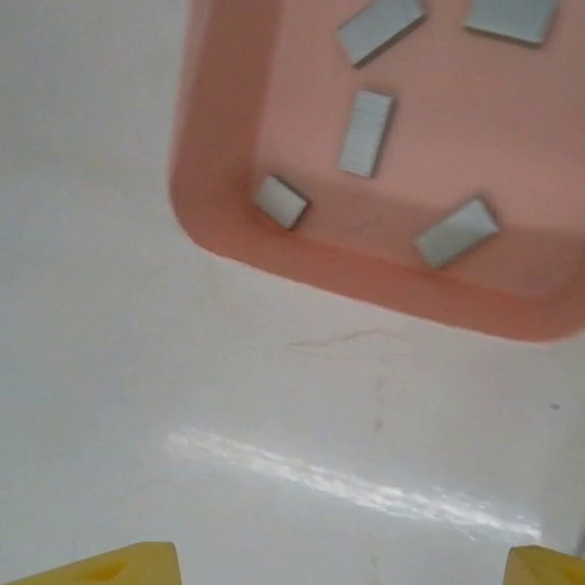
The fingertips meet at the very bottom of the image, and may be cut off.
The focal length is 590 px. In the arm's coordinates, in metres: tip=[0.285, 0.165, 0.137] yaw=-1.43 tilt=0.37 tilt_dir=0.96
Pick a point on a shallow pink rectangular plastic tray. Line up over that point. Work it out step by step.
Shallow pink rectangular plastic tray: at (558, 131)
Spot straight below the gripper: (436, 384)
Error right in the image ≈ 0.035 m
Error up in the image ≈ 0.082 m
Image right, in the arm's axes = (cos(yaw), sin(yaw)) = (cos(-1.43), sin(-1.43)) = (0.140, -0.990)
Image up, in the arm's axes = (-sin(yaw), cos(yaw)) = (0.990, 0.140)
Move = error right × image right + error up × image up = 0.035 × (0.140, -0.990) + 0.082 × (0.990, 0.140) = (0.086, -0.023) m
Goal = tip + move = (0.285, 0.165) + (0.086, -0.023) = (0.371, 0.142) m
Distance to move = √(0.086² + (-0.023)²) = 0.089 m
Lined up before moving (within 0.02 m)? 0.089 ≥ 0.02, so no
